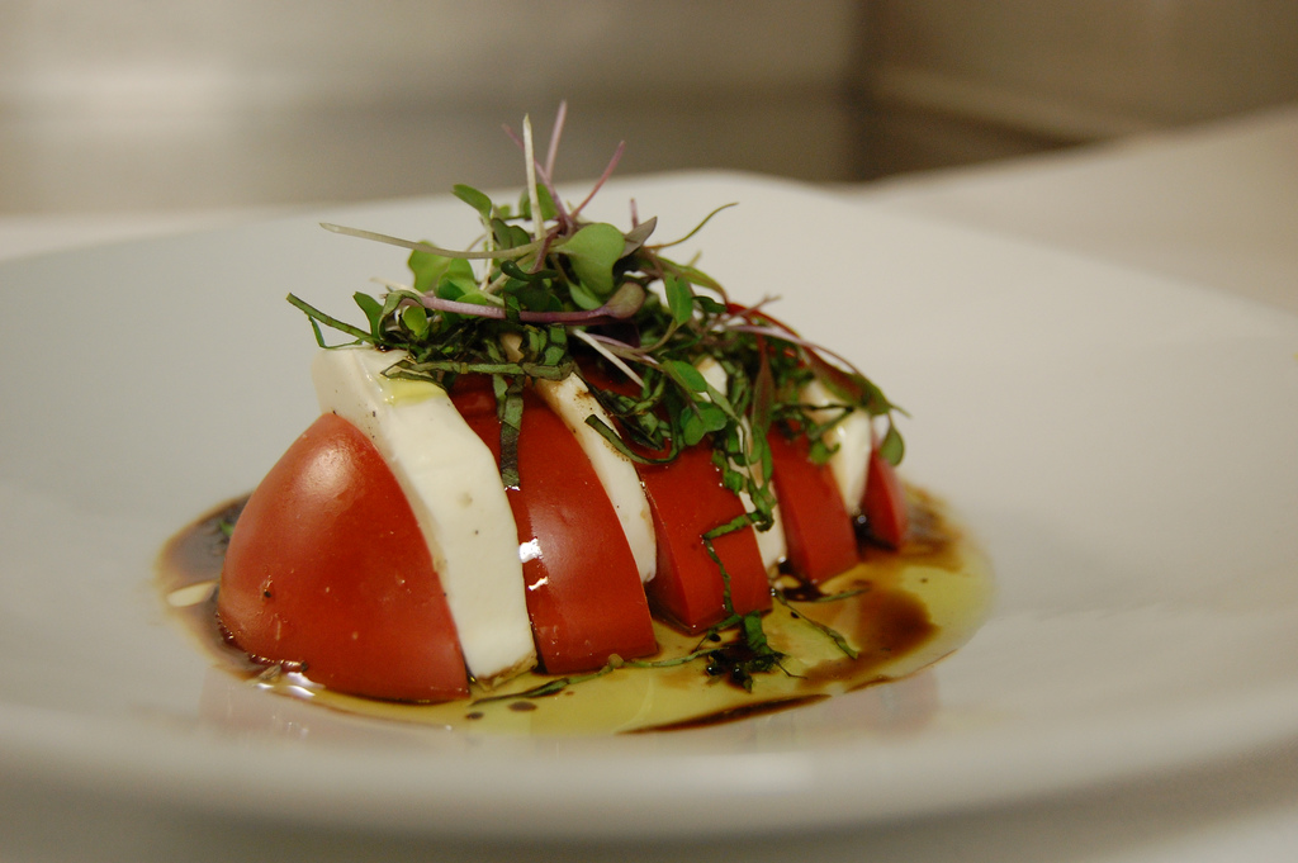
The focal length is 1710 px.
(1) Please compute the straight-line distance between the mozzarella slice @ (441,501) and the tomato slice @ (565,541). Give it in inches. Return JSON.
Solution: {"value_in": 0.8}
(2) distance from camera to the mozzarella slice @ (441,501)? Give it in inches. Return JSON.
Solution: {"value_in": 9.1}
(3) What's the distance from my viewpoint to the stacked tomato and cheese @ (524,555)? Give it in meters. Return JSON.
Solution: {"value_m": 0.240}
